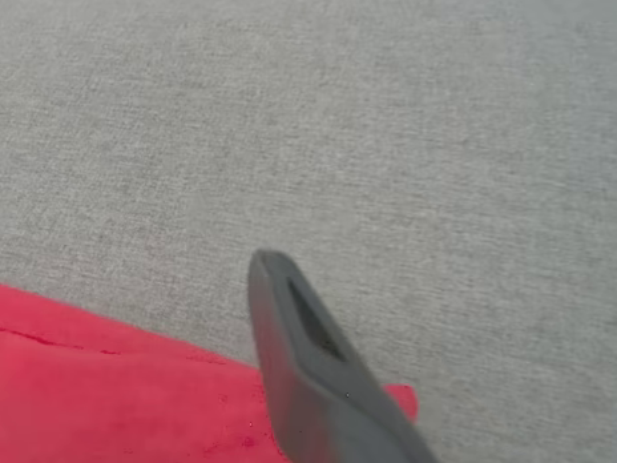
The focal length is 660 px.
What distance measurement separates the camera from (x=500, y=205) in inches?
9.69

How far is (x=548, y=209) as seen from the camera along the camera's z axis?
0.809 ft

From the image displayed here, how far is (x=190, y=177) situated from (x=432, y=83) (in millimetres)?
107

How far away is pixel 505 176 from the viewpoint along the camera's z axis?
25.4 cm

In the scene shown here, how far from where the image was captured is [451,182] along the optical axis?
250mm

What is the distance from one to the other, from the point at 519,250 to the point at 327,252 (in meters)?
0.058

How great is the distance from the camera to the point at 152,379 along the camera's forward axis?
0.579ft

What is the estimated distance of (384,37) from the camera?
30.3 cm

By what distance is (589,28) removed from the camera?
31.5 cm

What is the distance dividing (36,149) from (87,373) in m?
0.110

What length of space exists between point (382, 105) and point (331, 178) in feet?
0.149

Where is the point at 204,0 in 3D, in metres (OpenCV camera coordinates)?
(-0.049, -0.115, 0.319)

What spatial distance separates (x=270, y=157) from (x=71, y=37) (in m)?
0.125

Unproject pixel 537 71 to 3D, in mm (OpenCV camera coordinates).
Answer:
(88, -65, 292)

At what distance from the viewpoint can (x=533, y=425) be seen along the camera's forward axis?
20.2cm

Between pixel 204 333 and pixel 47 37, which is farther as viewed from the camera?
pixel 47 37

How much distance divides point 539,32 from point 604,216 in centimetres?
10.1

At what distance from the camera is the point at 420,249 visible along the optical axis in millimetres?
231

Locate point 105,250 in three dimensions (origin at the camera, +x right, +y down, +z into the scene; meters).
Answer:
(-0.068, 0.008, 0.220)
